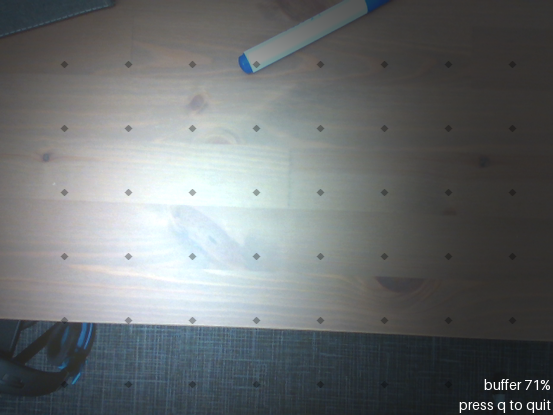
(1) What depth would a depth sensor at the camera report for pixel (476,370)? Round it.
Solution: Approx. 107 centimetres
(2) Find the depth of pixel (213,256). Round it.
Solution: Approx. 38 centimetres
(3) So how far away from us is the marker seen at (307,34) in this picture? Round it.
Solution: Approx. 39 centimetres
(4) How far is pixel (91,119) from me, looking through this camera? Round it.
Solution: Approx. 39 centimetres
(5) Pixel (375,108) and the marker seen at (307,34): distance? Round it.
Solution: Approx. 7 centimetres
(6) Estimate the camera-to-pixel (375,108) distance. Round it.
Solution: Approx. 39 centimetres
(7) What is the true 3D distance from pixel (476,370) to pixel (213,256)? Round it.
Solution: Approx. 87 centimetres
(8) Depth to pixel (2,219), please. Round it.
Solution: Approx. 38 centimetres
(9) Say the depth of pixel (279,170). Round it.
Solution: Approx. 39 centimetres
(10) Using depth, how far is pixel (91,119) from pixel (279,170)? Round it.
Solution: Approx. 14 centimetres
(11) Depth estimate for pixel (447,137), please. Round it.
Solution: Approx. 39 centimetres
